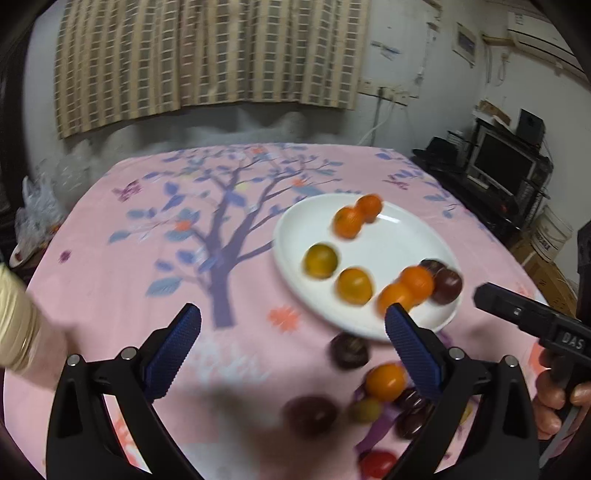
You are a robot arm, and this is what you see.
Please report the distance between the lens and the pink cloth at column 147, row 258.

In this image, the depth of the pink cloth at column 147, row 258 is roughly 25.2 centimetres.

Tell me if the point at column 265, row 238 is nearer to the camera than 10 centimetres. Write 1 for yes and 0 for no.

0

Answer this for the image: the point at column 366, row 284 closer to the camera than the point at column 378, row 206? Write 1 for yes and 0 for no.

1

